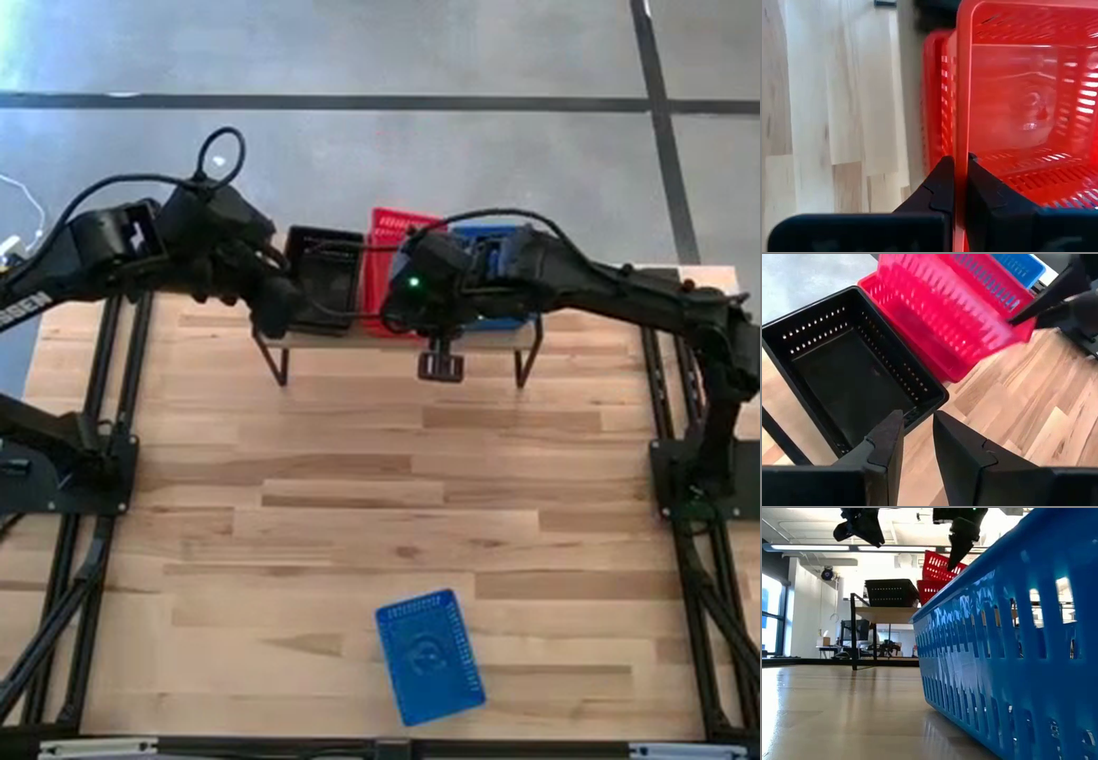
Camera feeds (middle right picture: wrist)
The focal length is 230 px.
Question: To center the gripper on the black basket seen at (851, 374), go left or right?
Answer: left

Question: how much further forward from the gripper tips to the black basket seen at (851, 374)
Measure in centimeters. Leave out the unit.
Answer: 15.1

